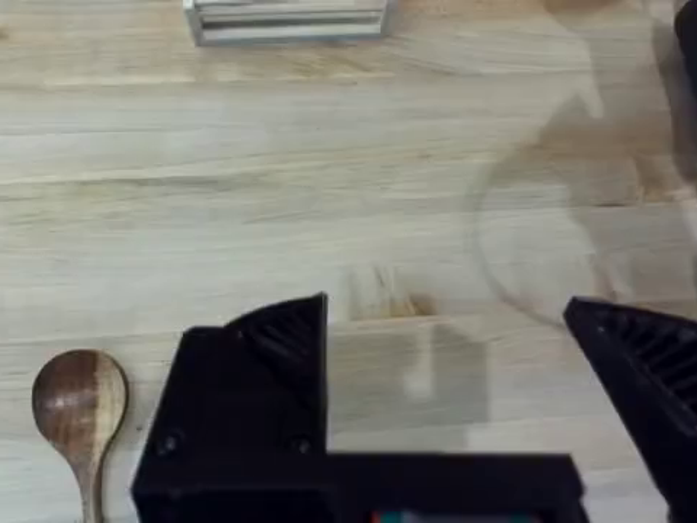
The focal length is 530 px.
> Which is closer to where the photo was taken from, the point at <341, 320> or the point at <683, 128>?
Pretty sure it's the point at <341, 320>.
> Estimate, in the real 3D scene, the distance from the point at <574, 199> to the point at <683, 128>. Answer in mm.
Roughly 137 millimeters.
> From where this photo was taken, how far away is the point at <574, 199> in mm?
The point at <574, 199> sits about 496 millimeters away.
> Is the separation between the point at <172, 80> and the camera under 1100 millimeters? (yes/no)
Yes.
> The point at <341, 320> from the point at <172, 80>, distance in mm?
271 millimeters or so.
